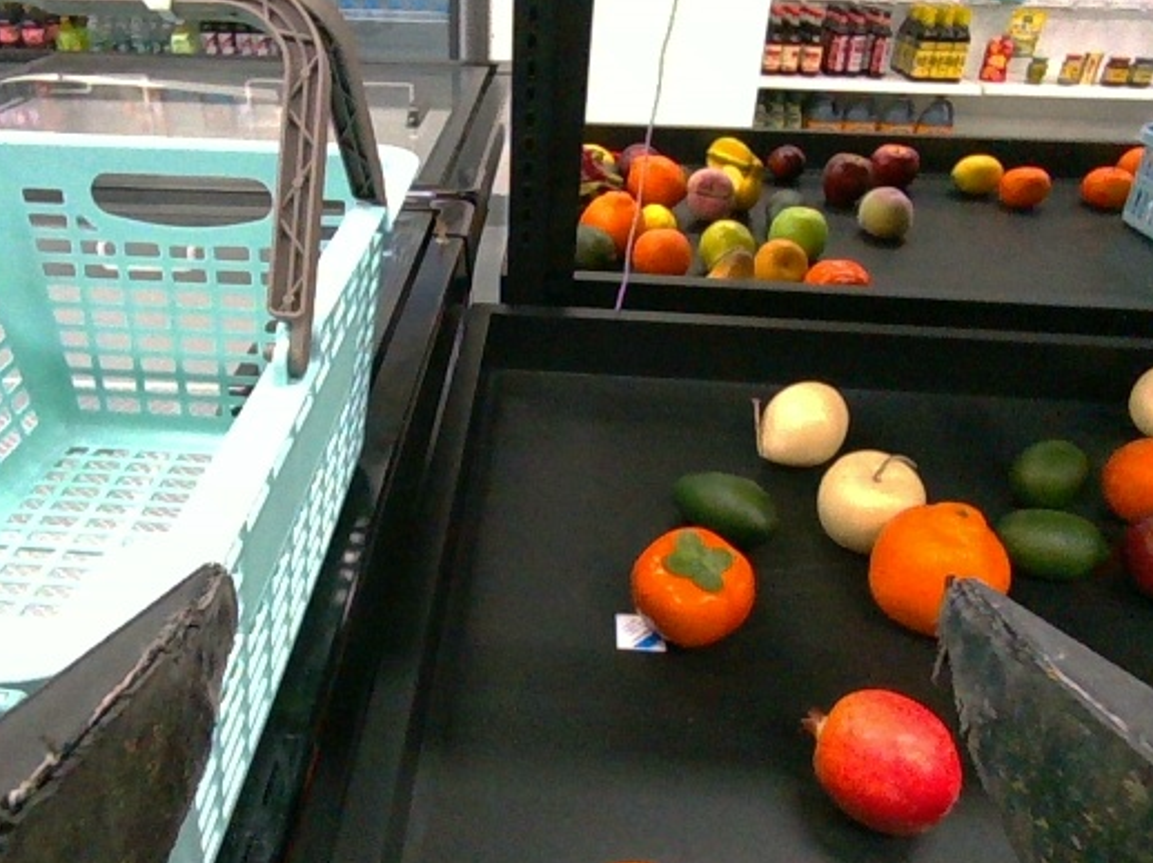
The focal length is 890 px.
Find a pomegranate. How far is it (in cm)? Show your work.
Location: (889, 759)
Endpoints: (826, 792), (949, 731)
Apparent size = sqrt((949 - 826)^2 + (792 - 731)^2) = 137 px
True size ≈ 7.9 cm
Distance = focal length * true size / apparent size = 890 * 7.9 / 137 = 51.3 cm
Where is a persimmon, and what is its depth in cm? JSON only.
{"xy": [695, 586], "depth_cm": 62.0}
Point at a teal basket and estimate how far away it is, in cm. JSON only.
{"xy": [41, 381], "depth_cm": 55.1}
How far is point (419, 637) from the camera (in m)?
0.550
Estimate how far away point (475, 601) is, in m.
0.673
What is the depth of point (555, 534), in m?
0.742
